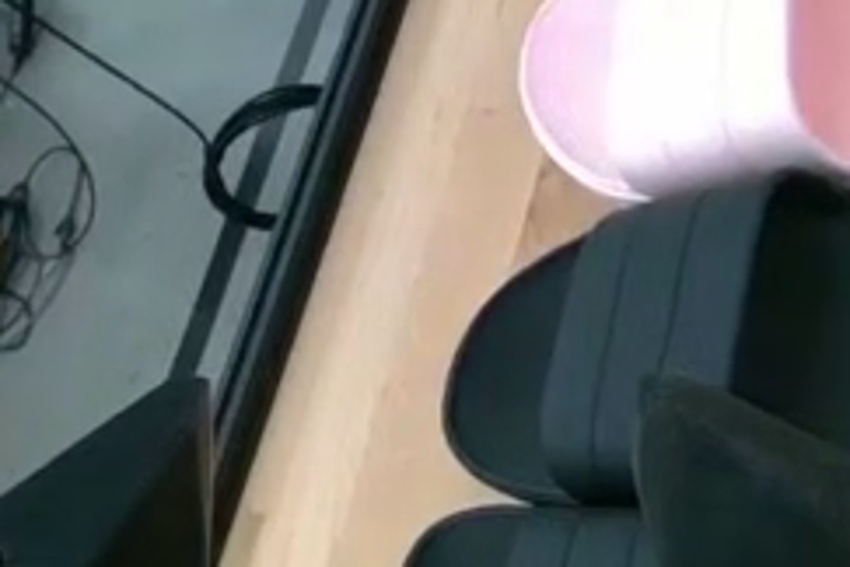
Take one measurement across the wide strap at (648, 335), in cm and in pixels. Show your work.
True size ~ 8.5 cm
Endpoints: (608, 501), (682, 198)
Size in the image = sqrt((682 - 608)**2 + (501 - 198)**2) = 312 px
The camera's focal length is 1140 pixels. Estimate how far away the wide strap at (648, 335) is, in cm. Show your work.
Depth = focal length * true size / size in the image = 1140 * 8.5 / 312 = 31.1 cm
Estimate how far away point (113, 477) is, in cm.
8.2
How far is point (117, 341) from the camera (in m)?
2.099
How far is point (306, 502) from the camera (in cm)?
49.5
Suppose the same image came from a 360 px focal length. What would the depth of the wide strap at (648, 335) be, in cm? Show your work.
Depth = focal length * true size / size in the image = 360 * 8.5 / 312 = 9.8 cm
